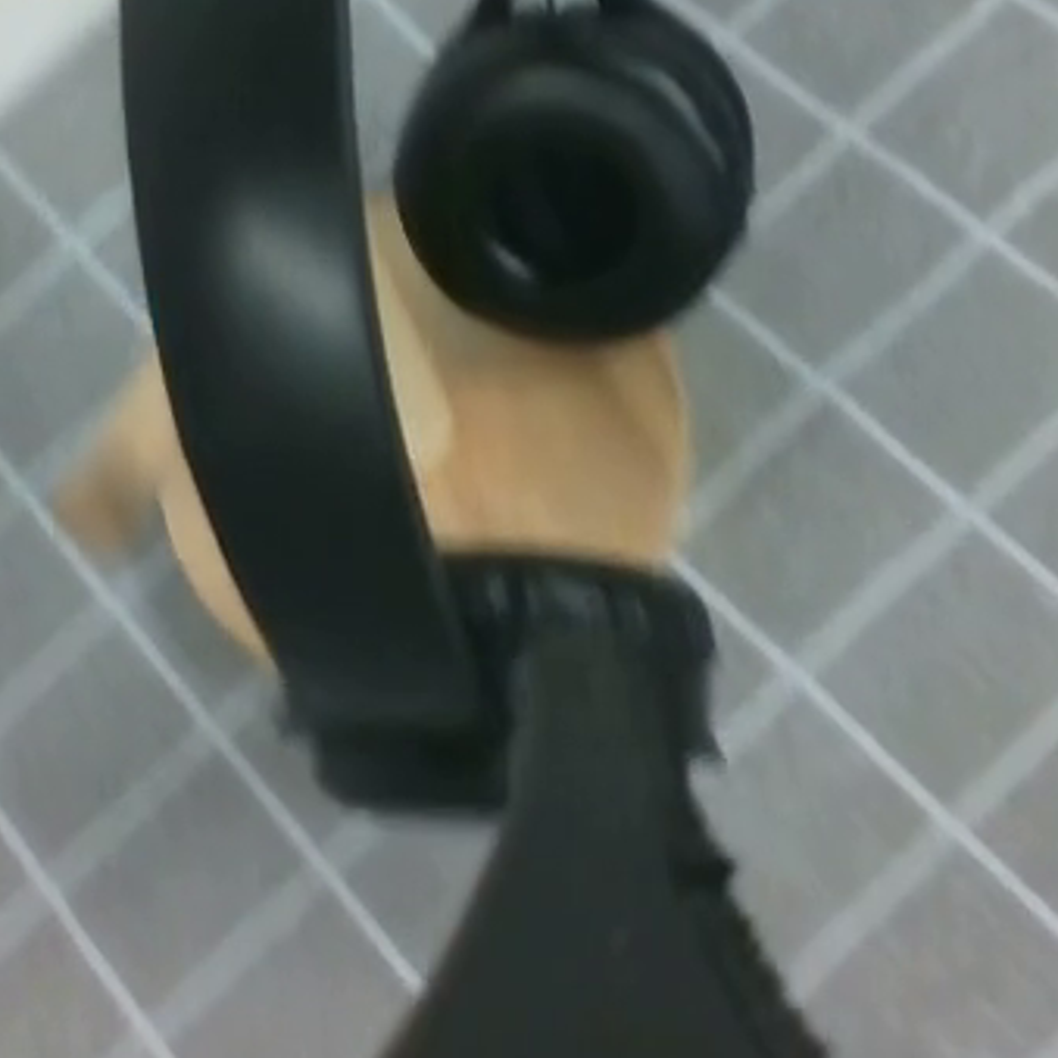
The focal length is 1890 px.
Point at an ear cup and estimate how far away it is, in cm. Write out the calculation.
Position in the image: (572, 157)
Opposite edges: (394, 182), (753, 173)
Size in the image = √((753 − 394)² + (182 − 173)²) = 359 px
Real size ≈ 6.6 cm
Distance = focal length × real size / size in the image = 1890 × 6.6 / 359 = 34.7 cm
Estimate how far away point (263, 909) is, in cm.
36.1
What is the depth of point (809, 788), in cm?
33.7
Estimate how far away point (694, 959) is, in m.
0.075
